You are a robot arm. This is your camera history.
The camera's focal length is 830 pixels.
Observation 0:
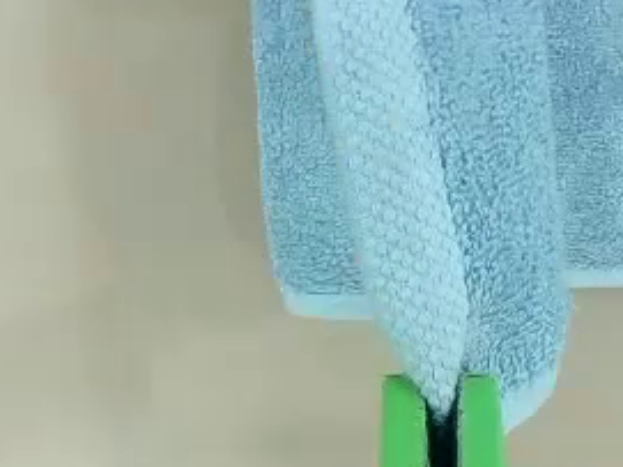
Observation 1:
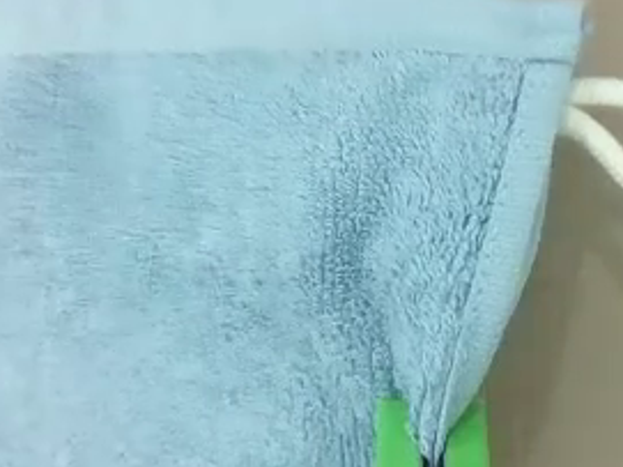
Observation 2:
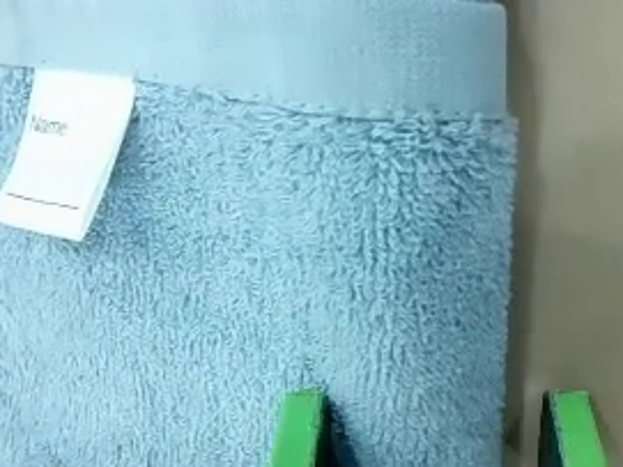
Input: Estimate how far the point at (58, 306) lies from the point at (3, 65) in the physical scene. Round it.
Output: ~2 in
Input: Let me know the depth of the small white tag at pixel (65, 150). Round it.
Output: ~6 in
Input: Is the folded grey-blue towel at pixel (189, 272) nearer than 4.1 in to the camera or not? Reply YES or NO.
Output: NO
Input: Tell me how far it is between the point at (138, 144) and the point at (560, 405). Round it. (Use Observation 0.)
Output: ~7 in
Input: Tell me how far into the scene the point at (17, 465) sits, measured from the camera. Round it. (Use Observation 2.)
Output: ~8 in
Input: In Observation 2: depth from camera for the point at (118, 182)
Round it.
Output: ~6 in
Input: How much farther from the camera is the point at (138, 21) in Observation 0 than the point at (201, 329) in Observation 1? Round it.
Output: 3 in
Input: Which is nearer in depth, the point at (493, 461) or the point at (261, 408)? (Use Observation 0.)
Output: The point at (493, 461)
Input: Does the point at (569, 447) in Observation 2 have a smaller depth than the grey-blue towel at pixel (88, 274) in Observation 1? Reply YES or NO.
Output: YES
